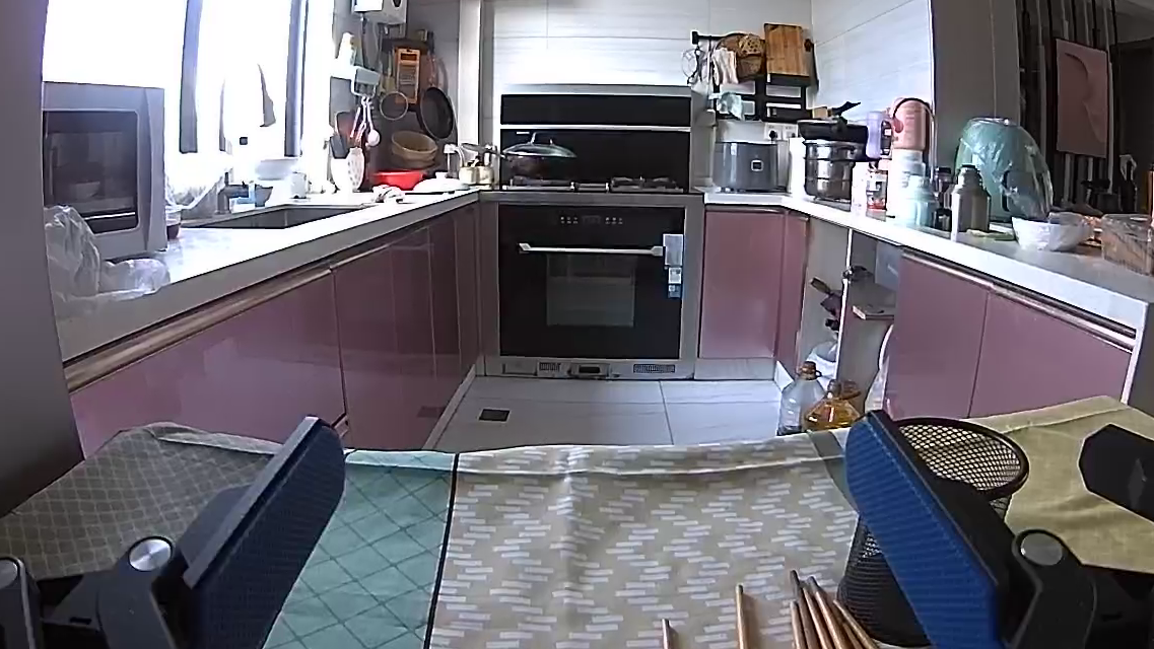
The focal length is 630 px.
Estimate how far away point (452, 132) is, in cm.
298.2
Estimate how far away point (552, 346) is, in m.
2.610
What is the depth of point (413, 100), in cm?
282.7
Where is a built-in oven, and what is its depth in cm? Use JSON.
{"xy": [598, 275], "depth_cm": 255.4}
